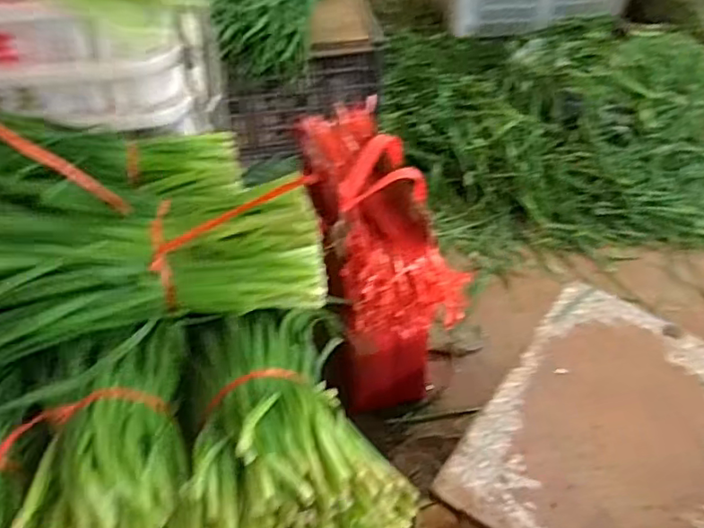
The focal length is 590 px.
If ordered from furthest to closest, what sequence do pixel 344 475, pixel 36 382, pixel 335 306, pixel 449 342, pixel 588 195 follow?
pixel 588 195 > pixel 449 342 > pixel 335 306 > pixel 36 382 > pixel 344 475

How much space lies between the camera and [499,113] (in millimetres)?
1343

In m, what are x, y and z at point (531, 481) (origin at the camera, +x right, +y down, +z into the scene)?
(0.213, 0.259, 0.688)

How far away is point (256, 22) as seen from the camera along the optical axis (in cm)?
122.5

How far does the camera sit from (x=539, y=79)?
132.0 cm

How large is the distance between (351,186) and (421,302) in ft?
0.620

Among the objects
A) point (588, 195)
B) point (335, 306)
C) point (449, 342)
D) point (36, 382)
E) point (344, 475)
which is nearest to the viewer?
point (344, 475)

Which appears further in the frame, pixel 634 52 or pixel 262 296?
pixel 634 52

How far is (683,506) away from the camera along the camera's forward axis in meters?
0.664

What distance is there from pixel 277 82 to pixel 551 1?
861 mm

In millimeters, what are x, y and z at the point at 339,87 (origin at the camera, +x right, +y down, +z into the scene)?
(-29, -402, 1371)

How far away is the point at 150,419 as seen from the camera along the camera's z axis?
0.409 meters

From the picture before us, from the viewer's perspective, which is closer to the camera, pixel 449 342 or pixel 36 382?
pixel 36 382

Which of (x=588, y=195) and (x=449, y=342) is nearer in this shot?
(x=449, y=342)

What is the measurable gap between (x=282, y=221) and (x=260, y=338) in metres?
0.098

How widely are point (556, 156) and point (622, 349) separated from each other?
673mm

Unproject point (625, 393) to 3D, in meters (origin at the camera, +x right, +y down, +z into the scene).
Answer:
(0.347, 0.164, 0.742)

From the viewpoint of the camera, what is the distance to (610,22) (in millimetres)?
1356

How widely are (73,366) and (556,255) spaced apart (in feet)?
3.362

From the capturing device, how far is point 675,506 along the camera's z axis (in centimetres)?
66.5

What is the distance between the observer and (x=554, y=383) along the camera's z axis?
795 millimetres

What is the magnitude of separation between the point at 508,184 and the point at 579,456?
0.719 metres

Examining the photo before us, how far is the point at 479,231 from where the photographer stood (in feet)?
4.180
